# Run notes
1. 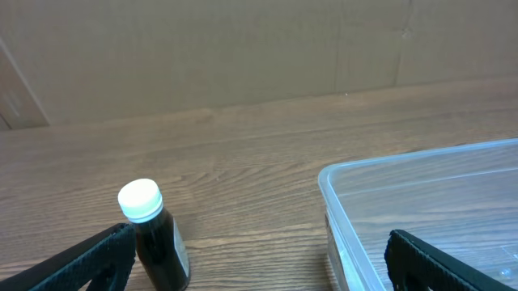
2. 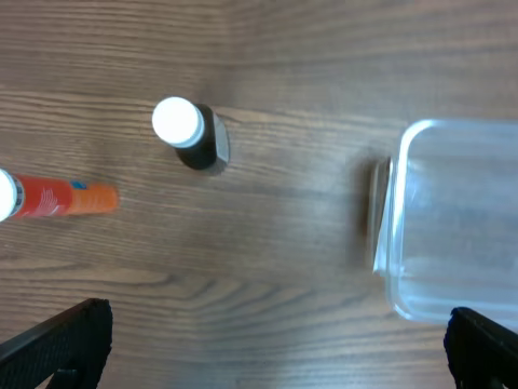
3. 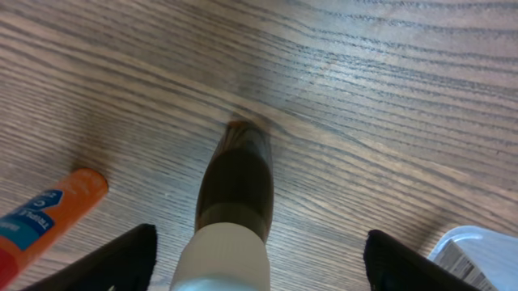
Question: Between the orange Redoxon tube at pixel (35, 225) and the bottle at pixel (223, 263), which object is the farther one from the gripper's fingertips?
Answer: orange Redoxon tube

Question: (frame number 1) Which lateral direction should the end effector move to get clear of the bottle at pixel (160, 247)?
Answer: right

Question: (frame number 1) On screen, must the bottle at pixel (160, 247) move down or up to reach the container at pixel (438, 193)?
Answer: up

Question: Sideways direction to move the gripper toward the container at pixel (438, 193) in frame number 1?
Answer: right

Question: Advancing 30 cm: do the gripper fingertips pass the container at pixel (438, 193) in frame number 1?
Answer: Yes

